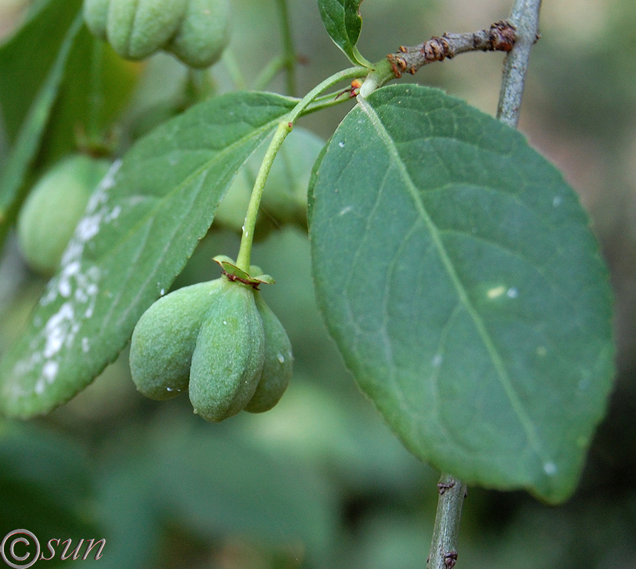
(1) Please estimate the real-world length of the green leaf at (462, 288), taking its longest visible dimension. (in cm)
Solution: 3.6 cm
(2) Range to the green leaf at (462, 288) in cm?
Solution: 8.7 cm
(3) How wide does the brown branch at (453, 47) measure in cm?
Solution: 0.2 cm
